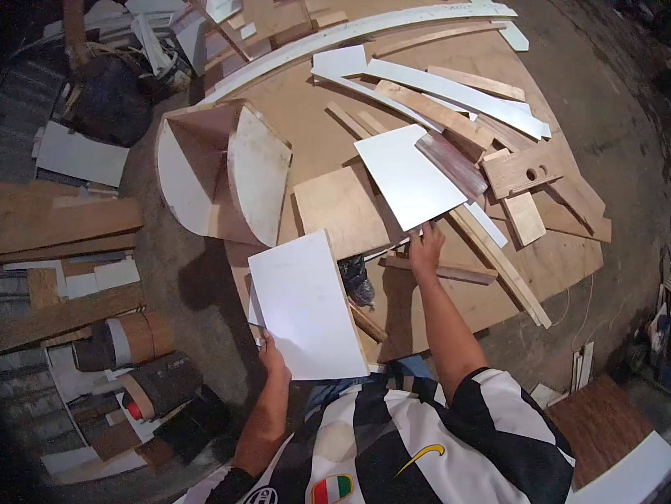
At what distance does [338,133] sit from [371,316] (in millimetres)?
543

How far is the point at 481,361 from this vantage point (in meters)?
0.39

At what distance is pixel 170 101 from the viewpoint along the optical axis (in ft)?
6.28

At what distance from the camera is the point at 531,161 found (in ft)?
1.84

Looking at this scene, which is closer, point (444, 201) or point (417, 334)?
point (444, 201)

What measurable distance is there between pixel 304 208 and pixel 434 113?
468 millimetres

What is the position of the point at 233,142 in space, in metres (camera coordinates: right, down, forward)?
(-0.213, -0.221, 0.464)

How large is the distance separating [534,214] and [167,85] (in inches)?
113.93

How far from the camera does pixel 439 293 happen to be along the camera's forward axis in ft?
1.70

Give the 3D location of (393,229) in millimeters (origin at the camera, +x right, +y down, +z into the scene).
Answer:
(155, -60, 677)

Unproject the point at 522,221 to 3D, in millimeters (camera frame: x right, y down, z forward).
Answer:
(514, -81, 573)

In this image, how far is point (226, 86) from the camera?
0.76 metres

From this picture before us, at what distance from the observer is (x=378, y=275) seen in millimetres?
701

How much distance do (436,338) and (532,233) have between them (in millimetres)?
429

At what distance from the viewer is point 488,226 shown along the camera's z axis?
24.33 inches

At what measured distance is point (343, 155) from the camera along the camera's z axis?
722mm

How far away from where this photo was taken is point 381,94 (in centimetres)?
66.4

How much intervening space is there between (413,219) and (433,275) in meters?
0.15

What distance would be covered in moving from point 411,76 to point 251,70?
1.872 ft
